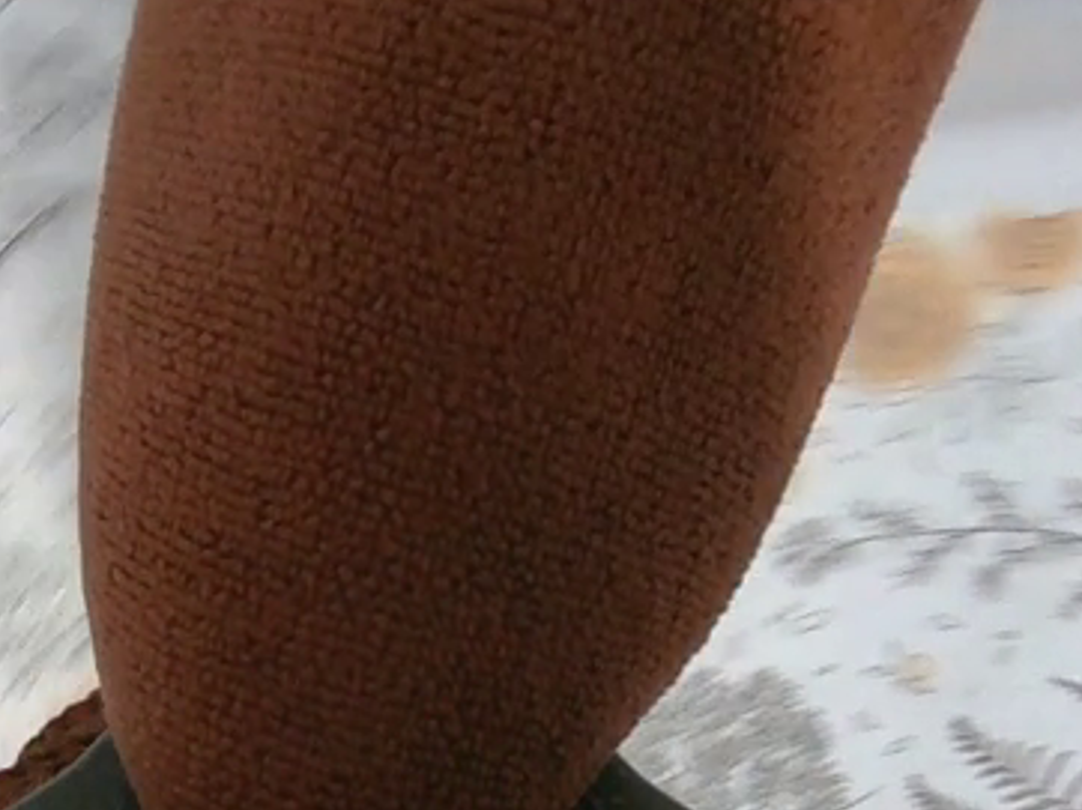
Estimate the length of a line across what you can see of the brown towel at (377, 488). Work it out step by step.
True size ~ 5.0 cm
Edges: (81, 436), (752, 555)
Size in pixels = sqrt((752 - 81)**2 + (555 - 436)**2) = 681 px
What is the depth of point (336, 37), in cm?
7.9
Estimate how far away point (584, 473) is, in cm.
8.7
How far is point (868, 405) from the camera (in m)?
0.335
